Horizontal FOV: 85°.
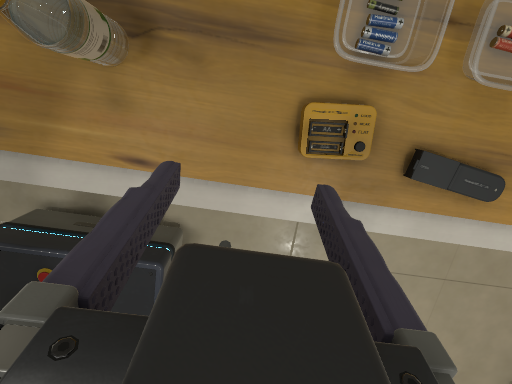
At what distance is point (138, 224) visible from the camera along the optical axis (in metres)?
0.10

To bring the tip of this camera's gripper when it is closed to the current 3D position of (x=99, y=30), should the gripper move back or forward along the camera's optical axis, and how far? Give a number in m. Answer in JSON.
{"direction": "forward", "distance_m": 0.152}

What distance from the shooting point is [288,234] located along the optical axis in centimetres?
98.2

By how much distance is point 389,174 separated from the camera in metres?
0.47

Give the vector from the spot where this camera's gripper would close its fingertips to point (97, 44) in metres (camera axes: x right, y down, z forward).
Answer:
(-0.181, -0.169, 0.159)

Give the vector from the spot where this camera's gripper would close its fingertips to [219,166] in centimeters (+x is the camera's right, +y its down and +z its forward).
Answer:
(-5.6, -3.8, 29.3)

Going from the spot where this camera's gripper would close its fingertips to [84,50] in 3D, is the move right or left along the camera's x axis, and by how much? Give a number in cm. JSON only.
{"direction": "left", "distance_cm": 19.0}

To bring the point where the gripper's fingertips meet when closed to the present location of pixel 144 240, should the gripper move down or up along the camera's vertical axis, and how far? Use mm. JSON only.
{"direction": "down", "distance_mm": 24}

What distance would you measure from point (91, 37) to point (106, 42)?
1.30 inches

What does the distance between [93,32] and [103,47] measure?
1.23 inches

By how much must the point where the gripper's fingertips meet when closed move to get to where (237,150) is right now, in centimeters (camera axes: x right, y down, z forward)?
(-2.6, -6.4, 28.7)

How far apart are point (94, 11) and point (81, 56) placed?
5.2 centimetres

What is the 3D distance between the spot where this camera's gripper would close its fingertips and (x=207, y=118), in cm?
30.2

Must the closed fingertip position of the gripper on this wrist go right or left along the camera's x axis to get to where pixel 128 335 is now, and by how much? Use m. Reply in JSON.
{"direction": "left", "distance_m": 0.021}

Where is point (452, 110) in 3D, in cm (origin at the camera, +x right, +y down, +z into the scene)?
(31.4, -13.0, 44.6)

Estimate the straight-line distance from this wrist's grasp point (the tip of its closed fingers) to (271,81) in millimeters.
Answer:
308

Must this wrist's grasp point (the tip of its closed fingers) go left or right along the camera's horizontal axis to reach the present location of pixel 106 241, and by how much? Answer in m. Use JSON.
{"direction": "left", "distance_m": 0.045}

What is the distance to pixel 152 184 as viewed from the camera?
0.431 ft

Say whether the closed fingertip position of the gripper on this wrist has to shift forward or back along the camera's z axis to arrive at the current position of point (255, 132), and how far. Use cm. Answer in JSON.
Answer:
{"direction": "forward", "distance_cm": 27.9}

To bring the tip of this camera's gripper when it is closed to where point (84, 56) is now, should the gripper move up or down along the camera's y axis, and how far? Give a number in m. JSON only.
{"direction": "up", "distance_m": 0.158}
